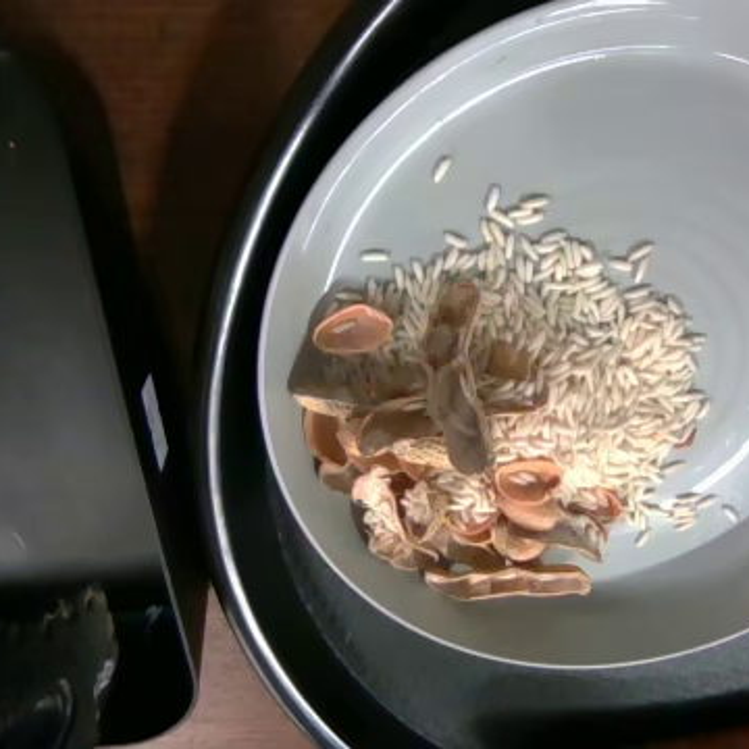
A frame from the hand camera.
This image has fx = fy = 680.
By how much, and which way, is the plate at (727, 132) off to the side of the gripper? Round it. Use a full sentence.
The lateral move that lines the hand up with the plate at (727, 132) is 7 cm to the right.

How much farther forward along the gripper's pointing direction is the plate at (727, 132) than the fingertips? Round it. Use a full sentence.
The fingertips would come level with the plate at (727, 132) after a forward move of 10 cm.

